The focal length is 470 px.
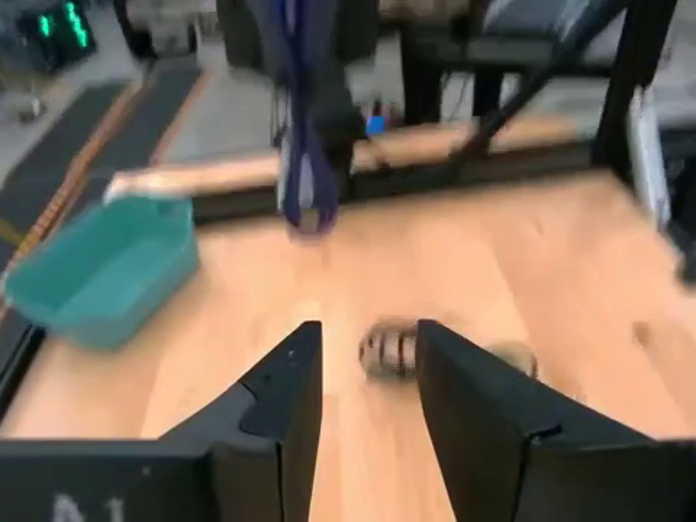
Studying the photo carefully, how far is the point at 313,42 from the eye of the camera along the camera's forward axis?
0.18 m

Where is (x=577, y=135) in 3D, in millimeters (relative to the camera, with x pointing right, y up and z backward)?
(325, 178, -682)

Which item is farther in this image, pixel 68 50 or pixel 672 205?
pixel 68 50

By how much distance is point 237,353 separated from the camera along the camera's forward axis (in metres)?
0.49

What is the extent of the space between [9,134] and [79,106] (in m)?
0.50

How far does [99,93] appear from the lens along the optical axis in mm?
3458

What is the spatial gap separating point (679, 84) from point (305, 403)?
3.25m

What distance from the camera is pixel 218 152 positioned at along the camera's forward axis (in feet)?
8.33

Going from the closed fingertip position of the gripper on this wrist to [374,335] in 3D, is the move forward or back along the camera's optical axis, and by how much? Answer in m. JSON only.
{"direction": "forward", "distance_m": 0.367}

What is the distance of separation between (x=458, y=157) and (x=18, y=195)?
2.74m

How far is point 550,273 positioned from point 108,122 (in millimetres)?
3259

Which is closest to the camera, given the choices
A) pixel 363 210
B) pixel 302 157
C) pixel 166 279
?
pixel 302 157

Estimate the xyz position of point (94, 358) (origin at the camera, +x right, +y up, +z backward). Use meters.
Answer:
(-0.279, -0.108, -0.500)

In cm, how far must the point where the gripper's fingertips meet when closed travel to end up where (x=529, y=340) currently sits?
39.0

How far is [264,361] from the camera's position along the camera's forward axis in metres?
0.08

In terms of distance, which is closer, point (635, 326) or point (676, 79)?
point (635, 326)

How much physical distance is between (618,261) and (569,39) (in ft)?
0.82

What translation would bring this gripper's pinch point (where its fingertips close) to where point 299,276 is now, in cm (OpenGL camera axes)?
(-6.3, 0.2, -44.9)

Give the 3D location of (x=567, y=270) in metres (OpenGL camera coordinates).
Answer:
(0.237, -0.010, -0.518)

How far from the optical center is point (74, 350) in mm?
512

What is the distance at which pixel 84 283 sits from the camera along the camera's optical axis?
1.892 ft

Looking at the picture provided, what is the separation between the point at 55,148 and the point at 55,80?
1413mm

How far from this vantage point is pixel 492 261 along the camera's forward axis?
0.54 m

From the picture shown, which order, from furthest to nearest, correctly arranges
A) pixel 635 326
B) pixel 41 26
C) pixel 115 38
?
pixel 115 38, pixel 41 26, pixel 635 326

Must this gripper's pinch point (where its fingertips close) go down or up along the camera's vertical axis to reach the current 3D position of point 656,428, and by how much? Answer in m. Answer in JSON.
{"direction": "down", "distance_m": 0.113}

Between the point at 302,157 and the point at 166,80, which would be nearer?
the point at 302,157

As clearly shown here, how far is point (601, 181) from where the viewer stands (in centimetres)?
62.2
